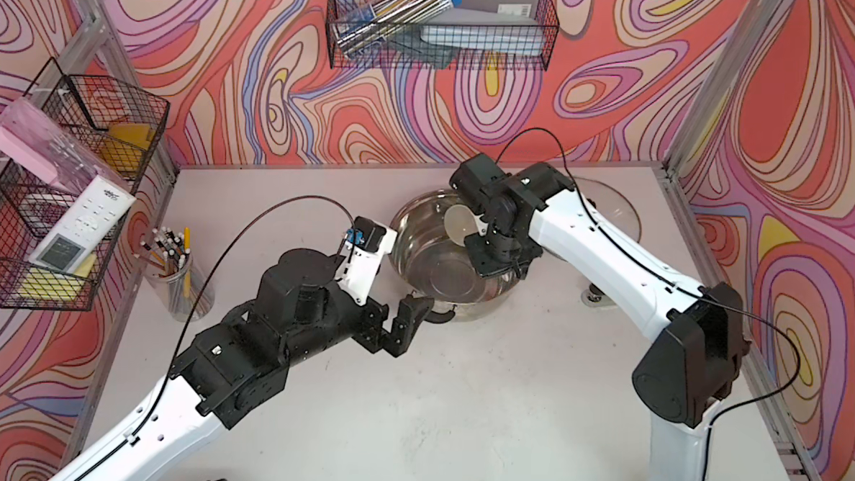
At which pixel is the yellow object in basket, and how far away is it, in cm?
(124, 145), 79.1 cm
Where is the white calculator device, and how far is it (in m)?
(96, 212), 0.694 m
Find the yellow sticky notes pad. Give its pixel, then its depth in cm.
(39, 284), 73.6 cm
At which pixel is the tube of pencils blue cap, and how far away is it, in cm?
(357, 34), 82.2 cm
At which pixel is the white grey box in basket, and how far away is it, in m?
(486, 19), 0.897 m
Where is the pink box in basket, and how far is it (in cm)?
(39, 140), 72.0 cm
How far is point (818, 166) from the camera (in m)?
0.836
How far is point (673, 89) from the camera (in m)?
1.117
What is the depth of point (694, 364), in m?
0.485
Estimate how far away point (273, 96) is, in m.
1.124
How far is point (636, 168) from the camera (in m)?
1.257
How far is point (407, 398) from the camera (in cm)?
88.4
